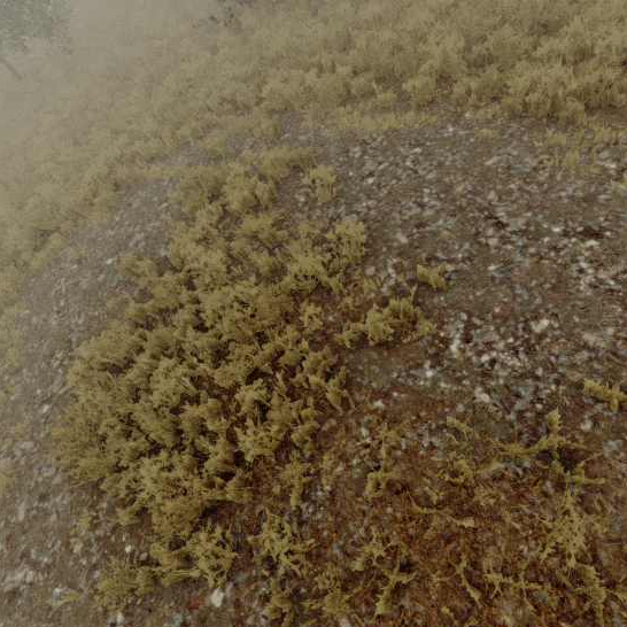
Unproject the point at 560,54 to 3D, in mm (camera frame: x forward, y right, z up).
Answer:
(6654, 4443, 4616)

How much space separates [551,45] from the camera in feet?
22.9

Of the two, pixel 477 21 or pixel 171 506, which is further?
pixel 477 21

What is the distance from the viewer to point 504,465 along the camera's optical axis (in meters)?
3.71

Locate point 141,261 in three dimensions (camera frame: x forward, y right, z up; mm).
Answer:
(7996, -3623, 1077)

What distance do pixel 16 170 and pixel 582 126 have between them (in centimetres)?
1467

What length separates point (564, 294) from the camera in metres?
4.51

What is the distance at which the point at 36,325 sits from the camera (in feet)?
26.2

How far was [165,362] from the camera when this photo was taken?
18.7 ft

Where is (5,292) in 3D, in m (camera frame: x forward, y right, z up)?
(8.67, -7.00, 0.45)

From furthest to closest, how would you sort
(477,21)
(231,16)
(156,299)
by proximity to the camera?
(231,16), (477,21), (156,299)

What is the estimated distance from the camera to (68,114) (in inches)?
546

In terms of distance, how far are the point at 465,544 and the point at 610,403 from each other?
2.10 metres

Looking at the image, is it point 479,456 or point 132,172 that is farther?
point 132,172

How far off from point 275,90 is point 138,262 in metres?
5.96

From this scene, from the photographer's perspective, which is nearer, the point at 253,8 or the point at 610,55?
the point at 610,55

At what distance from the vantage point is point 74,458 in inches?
210

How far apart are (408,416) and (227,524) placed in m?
2.53

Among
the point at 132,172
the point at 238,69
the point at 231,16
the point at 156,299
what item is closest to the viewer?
the point at 156,299

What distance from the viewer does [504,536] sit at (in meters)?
3.38

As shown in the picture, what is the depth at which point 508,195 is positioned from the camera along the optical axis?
5672mm

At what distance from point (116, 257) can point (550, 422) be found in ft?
28.3

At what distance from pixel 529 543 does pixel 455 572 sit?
2.47ft
